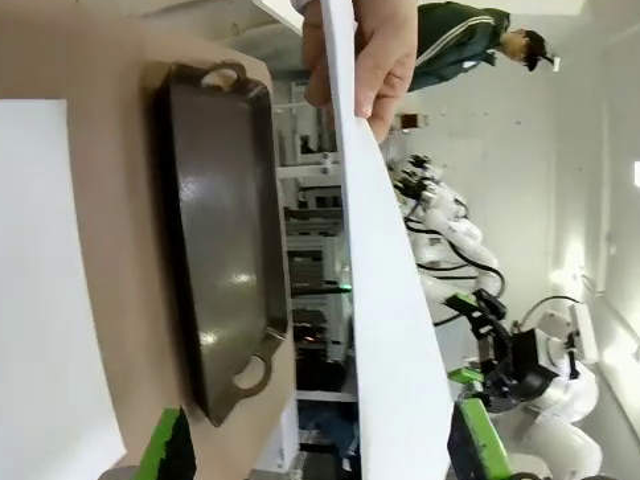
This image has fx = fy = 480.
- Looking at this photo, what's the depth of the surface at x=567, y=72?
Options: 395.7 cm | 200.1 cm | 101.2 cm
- 395.7 cm
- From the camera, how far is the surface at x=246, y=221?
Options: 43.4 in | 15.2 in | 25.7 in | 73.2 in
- 25.7 in
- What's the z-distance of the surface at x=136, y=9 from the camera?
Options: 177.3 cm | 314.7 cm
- 177.3 cm
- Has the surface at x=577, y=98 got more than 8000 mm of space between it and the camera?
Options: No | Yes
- No
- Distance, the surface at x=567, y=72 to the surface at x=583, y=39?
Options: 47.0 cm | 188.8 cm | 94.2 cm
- 47.0 cm
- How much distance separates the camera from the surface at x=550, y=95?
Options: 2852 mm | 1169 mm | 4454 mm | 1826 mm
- 4454 mm
